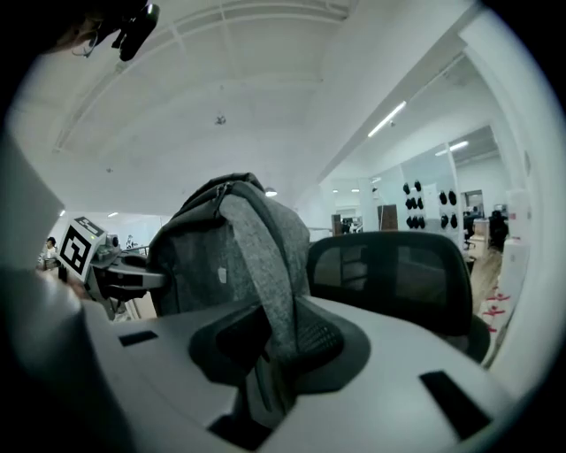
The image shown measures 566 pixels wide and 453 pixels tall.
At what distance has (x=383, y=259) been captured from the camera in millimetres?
221

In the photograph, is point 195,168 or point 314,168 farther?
point 195,168

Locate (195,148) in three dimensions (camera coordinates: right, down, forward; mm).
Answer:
(-2322, -2090, 2804)

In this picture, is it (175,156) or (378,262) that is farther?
(175,156)

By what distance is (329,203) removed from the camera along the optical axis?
3532 millimetres

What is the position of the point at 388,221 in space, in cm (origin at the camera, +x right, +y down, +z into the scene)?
(105.5, -6.3, 114.7)

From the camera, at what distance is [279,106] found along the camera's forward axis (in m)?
2.14

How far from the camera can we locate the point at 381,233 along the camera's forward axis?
9.35 inches

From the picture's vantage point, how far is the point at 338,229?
2.45 metres

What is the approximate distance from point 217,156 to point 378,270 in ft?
14.60

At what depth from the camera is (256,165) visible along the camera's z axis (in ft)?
14.53

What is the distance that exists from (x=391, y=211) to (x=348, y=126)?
1134 millimetres

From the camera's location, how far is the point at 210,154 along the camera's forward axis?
3.25m

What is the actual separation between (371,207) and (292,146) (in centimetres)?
296.3

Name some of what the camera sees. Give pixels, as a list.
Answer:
- backpack (199, 251)

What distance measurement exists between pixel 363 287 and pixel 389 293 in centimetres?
5.4

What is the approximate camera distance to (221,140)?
2.81 metres

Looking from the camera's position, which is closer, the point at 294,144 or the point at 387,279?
the point at 387,279
